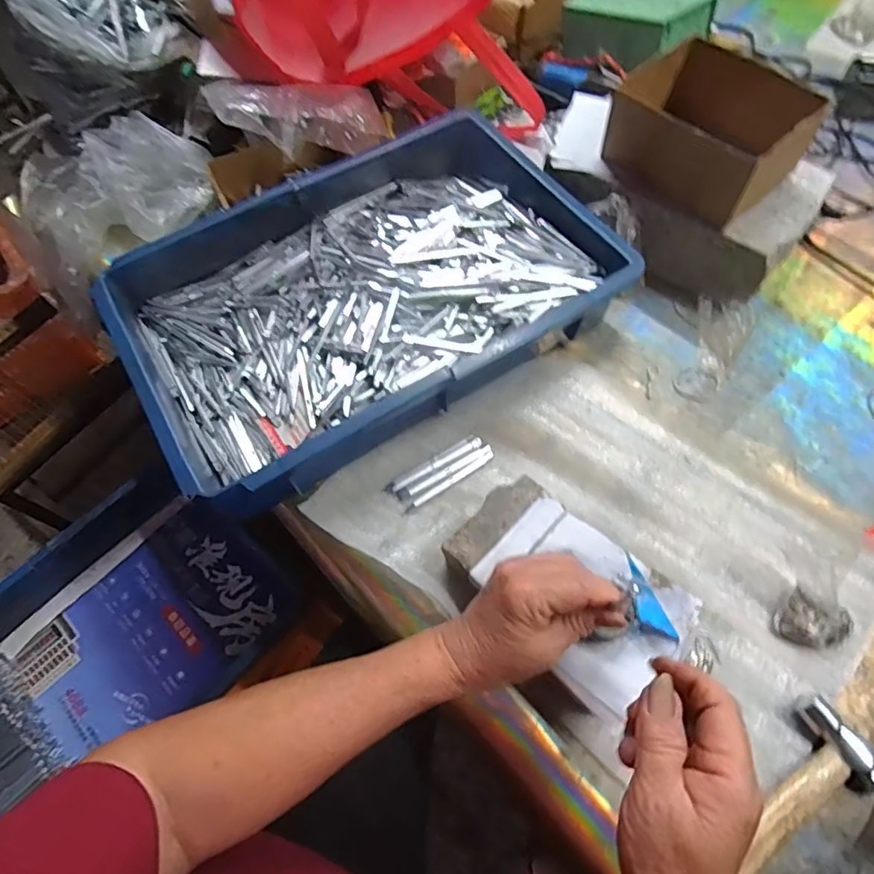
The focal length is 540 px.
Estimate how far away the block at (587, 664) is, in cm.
39.8
